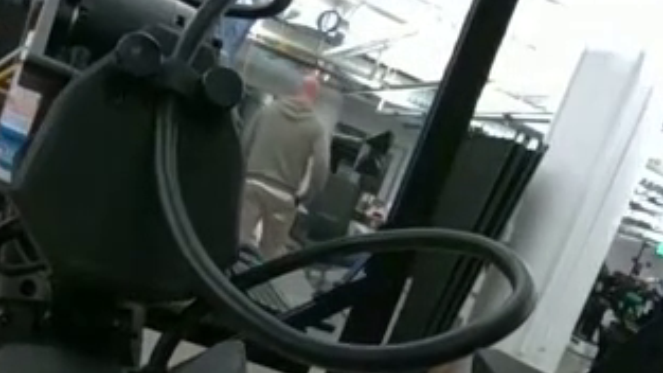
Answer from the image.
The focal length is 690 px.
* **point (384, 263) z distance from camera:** 684 mm.
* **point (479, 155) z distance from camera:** 3621 mm.
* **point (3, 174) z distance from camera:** 927 mm.
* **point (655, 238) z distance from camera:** 4999 mm.
